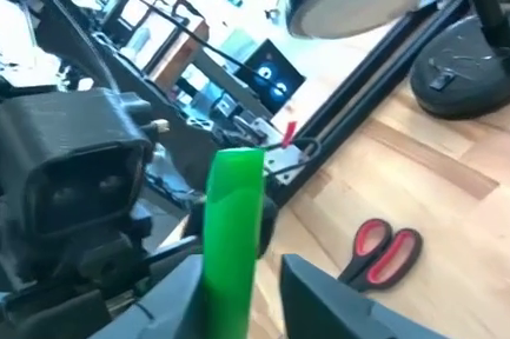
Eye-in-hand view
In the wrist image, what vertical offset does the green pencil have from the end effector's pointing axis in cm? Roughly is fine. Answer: Up 3 centimeters.
